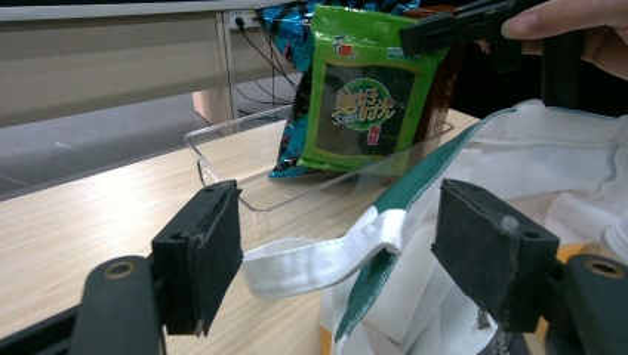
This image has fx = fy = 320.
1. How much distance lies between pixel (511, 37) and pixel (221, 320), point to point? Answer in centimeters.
29.0 centimeters
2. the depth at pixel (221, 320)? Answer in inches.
9.5 inches
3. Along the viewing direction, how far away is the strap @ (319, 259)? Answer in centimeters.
16.7 centimeters
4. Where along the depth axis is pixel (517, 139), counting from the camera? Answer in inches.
10.3 inches
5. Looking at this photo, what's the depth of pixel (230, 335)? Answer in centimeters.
23.3 centimeters
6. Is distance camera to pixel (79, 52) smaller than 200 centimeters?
Yes
